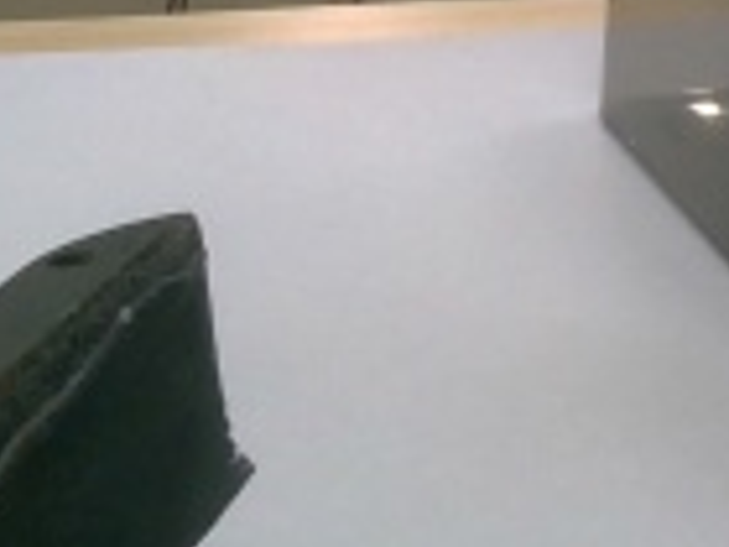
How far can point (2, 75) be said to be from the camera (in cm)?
39.5

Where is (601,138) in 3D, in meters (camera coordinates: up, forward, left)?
(0.043, 0.352, -0.075)

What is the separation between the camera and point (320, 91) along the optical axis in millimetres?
384

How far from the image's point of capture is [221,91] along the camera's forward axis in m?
0.38

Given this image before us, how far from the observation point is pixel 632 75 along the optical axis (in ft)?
1.09

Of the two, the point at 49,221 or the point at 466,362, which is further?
the point at 49,221

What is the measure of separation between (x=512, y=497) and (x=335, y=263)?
94mm

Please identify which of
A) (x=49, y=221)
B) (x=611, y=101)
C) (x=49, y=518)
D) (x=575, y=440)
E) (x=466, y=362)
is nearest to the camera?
(x=49, y=518)

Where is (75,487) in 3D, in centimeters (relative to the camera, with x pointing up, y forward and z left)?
(-1.3, 7.9, 1.8)

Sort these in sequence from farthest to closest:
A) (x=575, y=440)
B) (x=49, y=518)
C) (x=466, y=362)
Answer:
1. (x=466, y=362)
2. (x=575, y=440)
3. (x=49, y=518)

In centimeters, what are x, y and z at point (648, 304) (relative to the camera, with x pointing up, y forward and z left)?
(-0.8, 27.4, -7.0)

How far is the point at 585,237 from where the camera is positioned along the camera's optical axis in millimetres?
302

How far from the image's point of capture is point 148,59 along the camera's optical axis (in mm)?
405

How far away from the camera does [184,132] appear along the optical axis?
0.36m

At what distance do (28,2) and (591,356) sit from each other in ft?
4.38

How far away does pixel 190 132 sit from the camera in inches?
14.16

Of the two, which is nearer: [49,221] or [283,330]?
[283,330]

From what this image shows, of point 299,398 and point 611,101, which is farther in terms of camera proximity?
point 611,101

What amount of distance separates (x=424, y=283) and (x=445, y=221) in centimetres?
3.0

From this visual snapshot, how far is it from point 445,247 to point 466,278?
0.02 m

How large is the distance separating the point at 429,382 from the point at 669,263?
0.259 ft

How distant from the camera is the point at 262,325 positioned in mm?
274

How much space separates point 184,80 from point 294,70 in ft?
0.12
